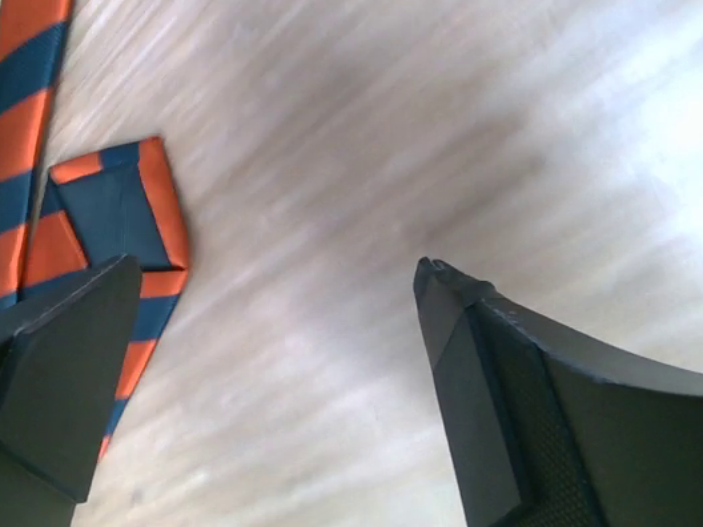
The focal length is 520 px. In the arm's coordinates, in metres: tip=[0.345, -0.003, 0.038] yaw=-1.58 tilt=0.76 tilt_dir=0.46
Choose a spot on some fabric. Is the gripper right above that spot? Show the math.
Fabric: pixel (111, 204)
Going straight down, the gripper lands at: (304, 248)
Offset right in the picture ~ -0.072 m
Offset up in the picture ~ 0.010 m
Picture right, in the arm's axes = (cos(yaw), sin(yaw)) = (cos(-1.58), sin(-1.58)) = (-0.009, -1.000)
Picture up, in the arm's axes = (-sin(yaw), cos(yaw)) = (1.000, -0.009)
Move = offset right * picture right + offset up * picture up = -0.072 * (-0.009, -1.000) + 0.010 * (1.000, -0.009) = (0.011, 0.072) m
New position = tip + move = (0.345, -0.003) + (0.011, 0.072) = (0.356, 0.069) m
Distance to move = sqrt(0.011**2 + 0.072**2) = 0.073 m
Lined up (within 0.02 m)? 0.073 >= 0.02, so no
